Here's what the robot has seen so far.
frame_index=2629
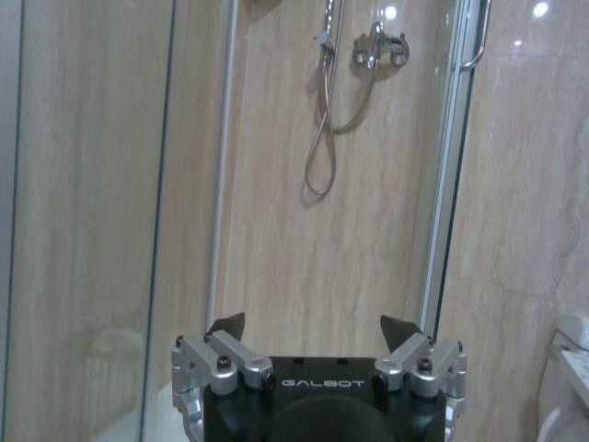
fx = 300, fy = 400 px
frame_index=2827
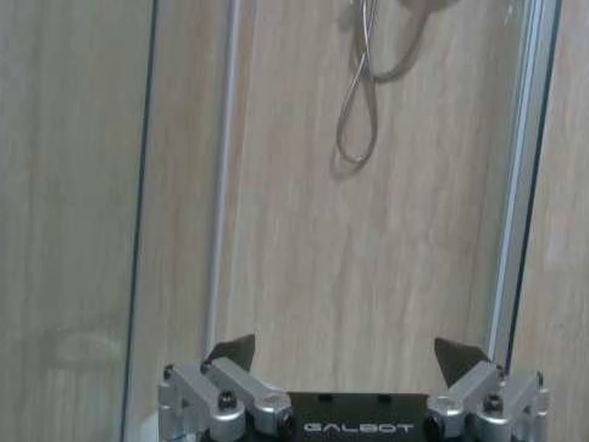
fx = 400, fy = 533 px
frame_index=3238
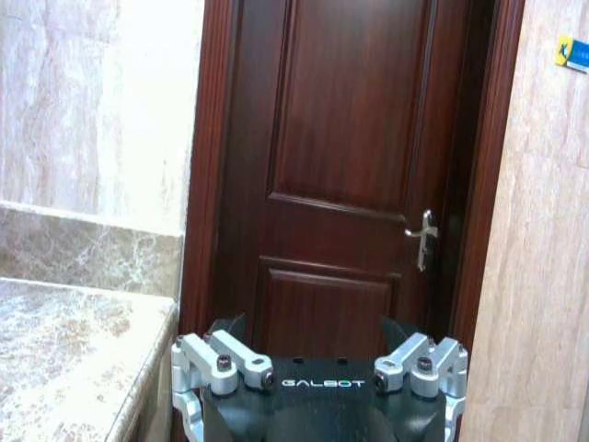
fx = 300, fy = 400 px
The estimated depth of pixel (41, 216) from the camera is 655 mm.
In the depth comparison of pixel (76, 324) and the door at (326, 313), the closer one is pixel (76, 324).
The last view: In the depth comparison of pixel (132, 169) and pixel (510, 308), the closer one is pixel (132, 169).
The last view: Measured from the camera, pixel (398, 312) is 954 mm away.
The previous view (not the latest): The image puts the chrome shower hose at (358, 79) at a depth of 1190 mm.
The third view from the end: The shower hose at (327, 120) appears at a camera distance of 1202 mm.
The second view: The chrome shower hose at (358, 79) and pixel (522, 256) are 659 mm apart.
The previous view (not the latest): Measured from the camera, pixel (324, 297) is 1237 mm away.
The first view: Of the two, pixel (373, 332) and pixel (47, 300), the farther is pixel (373, 332).
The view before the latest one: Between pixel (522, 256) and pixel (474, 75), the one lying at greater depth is pixel (474, 75).
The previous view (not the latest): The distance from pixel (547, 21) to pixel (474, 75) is 414 mm.
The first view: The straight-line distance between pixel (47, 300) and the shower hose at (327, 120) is 967 mm.
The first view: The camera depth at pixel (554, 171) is 982 mm.
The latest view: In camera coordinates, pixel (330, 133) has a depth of 868 mm.
